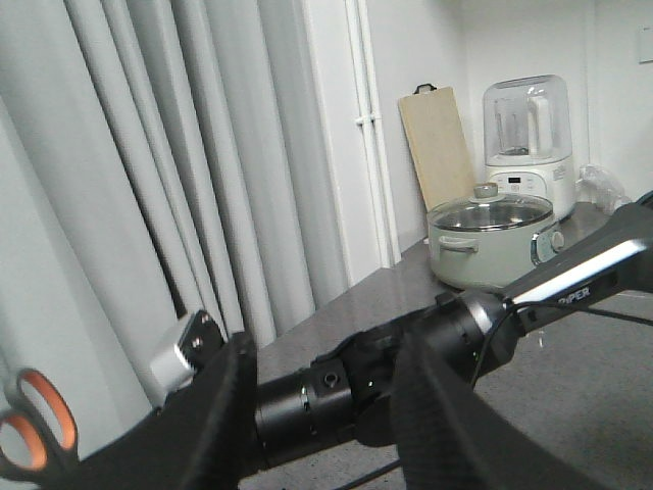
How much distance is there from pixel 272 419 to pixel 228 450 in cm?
26.0

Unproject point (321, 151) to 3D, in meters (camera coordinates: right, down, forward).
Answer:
(-0.011, -0.151, 1.035)

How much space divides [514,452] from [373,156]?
108.3 cm

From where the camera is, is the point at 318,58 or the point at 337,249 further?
the point at 337,249

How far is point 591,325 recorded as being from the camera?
794 mm

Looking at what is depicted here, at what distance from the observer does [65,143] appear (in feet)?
2.156

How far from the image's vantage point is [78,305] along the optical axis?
63.9cm

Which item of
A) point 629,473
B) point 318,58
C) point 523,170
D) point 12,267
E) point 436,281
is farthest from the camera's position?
point 523,170

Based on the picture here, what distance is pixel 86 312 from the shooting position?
2.131 feet

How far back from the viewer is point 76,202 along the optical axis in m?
0.674

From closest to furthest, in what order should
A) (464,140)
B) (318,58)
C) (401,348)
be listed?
(401,348) < (318,58) < (464,140)

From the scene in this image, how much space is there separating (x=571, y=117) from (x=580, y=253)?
114.2 centimetres

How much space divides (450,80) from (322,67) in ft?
1.767

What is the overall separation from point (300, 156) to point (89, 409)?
56.3 cm

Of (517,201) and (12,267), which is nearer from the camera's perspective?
(12,267)

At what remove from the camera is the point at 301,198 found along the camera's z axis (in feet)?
3.311

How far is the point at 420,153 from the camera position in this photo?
1.258 metres

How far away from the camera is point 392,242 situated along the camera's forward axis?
1.204 m

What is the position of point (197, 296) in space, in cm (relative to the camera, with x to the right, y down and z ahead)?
(-20.7, 11.5, 80.6)

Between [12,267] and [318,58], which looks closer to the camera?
[12,267]

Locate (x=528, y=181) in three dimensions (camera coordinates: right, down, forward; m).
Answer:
(0.494, -0.107, 1.244)

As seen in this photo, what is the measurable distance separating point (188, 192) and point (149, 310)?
193mm

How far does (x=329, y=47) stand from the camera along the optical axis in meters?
1.010
